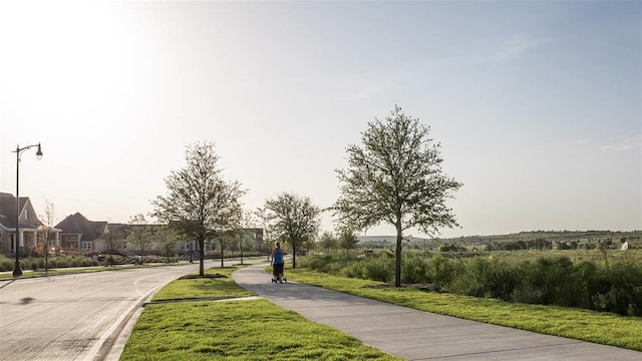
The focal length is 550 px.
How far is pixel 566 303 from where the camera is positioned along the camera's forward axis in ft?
45.4

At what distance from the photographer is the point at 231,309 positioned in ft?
42.3

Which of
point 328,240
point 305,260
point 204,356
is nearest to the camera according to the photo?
point 204,356

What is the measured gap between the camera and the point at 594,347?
8156 millimetres

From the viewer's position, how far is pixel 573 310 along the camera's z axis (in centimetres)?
1228

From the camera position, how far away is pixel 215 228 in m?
30.5

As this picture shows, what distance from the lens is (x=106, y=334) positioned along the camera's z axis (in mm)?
10711

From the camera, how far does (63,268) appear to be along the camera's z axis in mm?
47250

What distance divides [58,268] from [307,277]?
96.6ft

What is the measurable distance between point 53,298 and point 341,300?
34.3 ft

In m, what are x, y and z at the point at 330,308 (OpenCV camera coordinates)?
(0.23, 3.12, 13.38)

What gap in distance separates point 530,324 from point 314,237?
34.6 meters

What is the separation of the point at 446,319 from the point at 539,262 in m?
6.18

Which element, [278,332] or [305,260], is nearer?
[278,332]

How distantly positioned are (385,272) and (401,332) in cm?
1498

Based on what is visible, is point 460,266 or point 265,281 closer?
point 460,266

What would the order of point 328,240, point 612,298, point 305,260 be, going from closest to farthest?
point 612,298 < point 305,260 < point 328,240

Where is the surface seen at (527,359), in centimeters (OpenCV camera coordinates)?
(279, 243, 744)

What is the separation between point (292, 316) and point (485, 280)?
285 inches

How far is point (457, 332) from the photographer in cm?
961

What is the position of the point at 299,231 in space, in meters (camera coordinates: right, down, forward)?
(-1.58, 3.72, 40.34)

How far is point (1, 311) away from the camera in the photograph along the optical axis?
50.9 ft

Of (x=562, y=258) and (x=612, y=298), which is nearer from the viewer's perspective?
(x=612, y=298)
